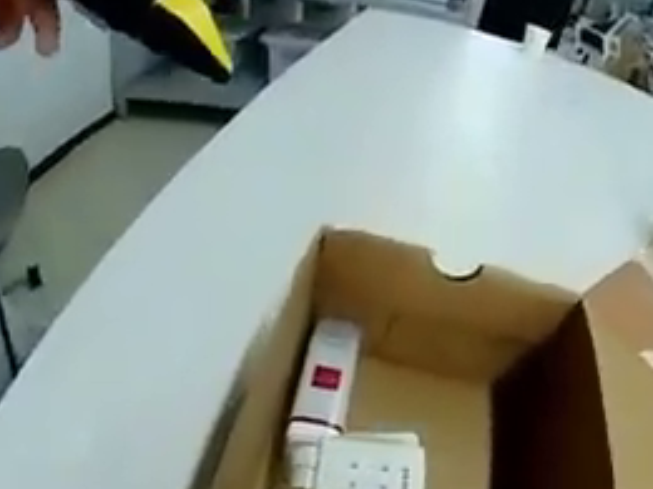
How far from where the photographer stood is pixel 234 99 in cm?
235.9

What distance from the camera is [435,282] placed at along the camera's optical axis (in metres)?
0.290

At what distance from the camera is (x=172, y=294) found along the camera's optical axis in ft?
1.174

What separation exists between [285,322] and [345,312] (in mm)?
76

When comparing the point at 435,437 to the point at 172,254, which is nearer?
the point at 435,437

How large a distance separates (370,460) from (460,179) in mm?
475

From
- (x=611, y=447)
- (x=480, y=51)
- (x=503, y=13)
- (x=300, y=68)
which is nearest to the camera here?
(x=611, y=447)

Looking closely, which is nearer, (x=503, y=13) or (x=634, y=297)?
(x=634, y=297)

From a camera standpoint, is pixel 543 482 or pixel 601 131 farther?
pixel 601 131

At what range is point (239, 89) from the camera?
2.400m

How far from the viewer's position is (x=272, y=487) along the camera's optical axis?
24.8 centimetres

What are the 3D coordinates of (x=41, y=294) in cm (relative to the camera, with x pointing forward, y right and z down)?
(140.4, -83.8, 10.2)

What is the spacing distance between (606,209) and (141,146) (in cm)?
197.5

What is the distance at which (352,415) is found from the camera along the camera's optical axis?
29.3 cm

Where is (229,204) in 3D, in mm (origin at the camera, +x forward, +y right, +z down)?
(457, -83, -37)

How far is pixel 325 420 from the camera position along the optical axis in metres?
0.256

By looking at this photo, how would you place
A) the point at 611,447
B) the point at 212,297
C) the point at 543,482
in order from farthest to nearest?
the point at 212,297 → the point at 543,482 → the point at 611,447

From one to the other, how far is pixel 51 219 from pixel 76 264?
1.004 feet

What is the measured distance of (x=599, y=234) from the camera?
1.741ft

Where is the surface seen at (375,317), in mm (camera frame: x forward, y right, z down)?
(313, 29, 43)

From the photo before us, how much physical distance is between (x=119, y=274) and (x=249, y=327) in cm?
11.2

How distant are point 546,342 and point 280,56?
2281 mm

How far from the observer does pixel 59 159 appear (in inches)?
79.94
